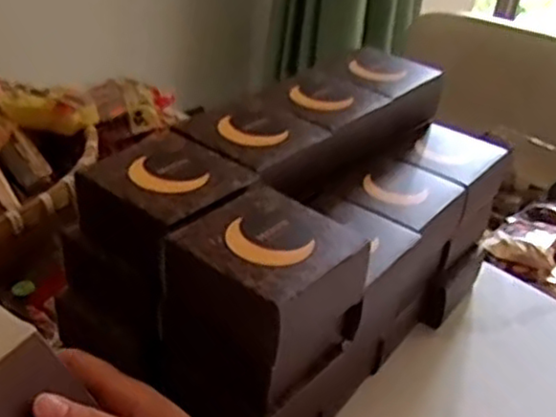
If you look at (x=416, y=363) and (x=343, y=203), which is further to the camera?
(x=416, y=363)

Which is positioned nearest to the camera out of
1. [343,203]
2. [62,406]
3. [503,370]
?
[62,406]

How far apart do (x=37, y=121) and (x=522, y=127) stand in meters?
0.656

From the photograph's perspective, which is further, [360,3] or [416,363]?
[360,3]

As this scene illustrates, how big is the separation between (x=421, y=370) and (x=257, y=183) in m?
0.238

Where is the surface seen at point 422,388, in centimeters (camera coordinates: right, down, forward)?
(11.7, 14.6, 56.3)

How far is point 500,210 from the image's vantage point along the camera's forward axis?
0.948m

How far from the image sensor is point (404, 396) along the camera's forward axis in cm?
55.8

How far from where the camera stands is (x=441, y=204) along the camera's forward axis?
547 millimetres

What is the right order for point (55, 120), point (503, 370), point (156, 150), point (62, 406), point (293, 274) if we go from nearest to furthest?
point (62, 406), point (293, 274), point (156, 150), point (503, 370), point (55, 120)

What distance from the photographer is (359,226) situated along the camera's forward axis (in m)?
0.506

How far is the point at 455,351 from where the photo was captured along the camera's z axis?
1.969ft

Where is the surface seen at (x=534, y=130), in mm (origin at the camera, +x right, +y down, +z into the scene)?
(353, -105, 987)

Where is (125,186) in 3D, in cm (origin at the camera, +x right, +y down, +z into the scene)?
(-9.3, -1.3, 43.6)

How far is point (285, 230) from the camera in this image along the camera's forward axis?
41.2 centimetres

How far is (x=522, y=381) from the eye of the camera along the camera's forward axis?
0.575m

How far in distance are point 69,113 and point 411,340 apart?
374 mm

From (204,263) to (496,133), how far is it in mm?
734

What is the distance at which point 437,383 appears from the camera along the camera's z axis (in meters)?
0.569

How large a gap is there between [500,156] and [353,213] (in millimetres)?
178

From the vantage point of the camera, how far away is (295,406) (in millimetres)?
489

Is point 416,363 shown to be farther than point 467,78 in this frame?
No

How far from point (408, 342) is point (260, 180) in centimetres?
24.2
